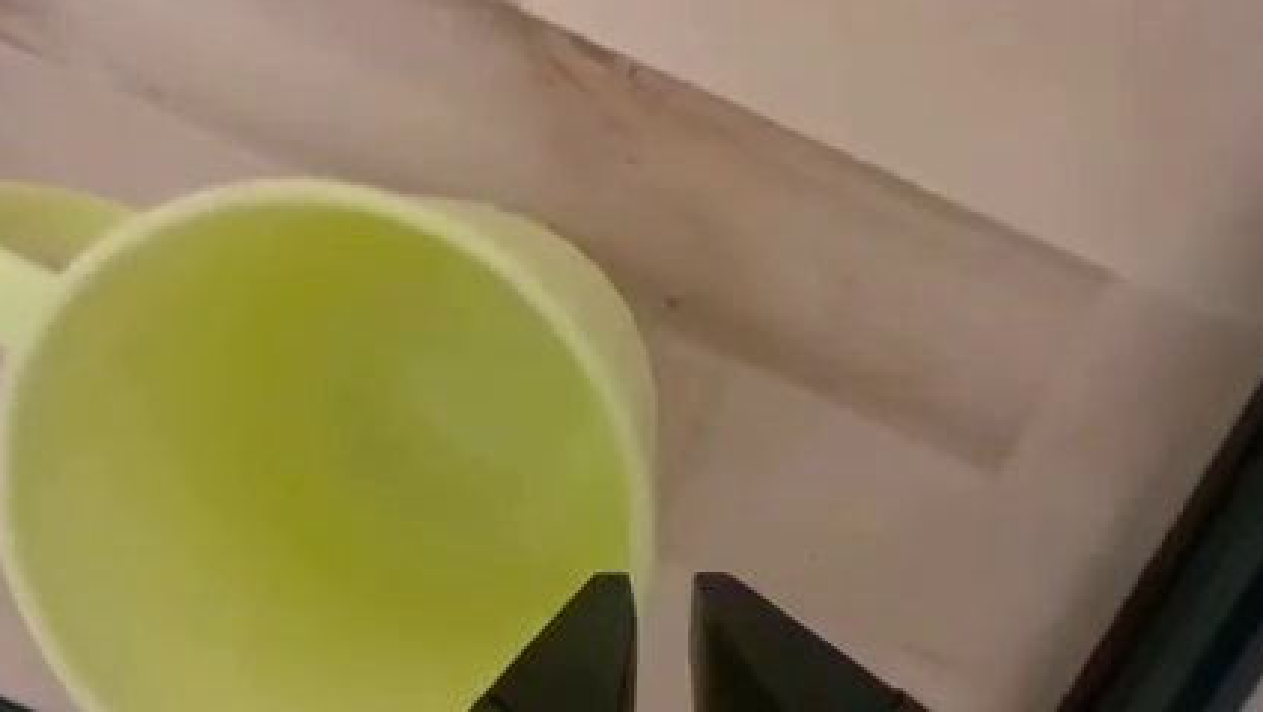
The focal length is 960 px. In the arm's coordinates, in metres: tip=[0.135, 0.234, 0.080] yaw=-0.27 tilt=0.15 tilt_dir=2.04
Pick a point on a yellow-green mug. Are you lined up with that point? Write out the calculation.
Yellow-green mug: at (323, 442)
Spot straight below the gripper: (674, 422)
Gap right in the picture ≈ -0.067 m
Gap up in the picture ≈ 0.000 m
Picture right, in the arm's axes = (cos(yaw), sin(yaw)) = (cos(-0.27), sin(-0.27)) = (0.964, -0.267)
Picture up, in the arm's axes = (-sin(yaw), cos(yaw)) = (0.267, 0.964)
Move = gap right × picture right + gap up × picture up = -0.067 × (0.964, -0.267) + 0.000 × (0.267, 0.964) = (-0.065, 0.018) m
Target = tip + move = (0.135, 0.234) + (-0.065, 0.018) = (0.070, 0.252) m
Distance to move = √((-0.065)² + 0.018²) = 0.067 m
Lined up (within 0.02 m)? 0.067 ≥ 0.02, so no
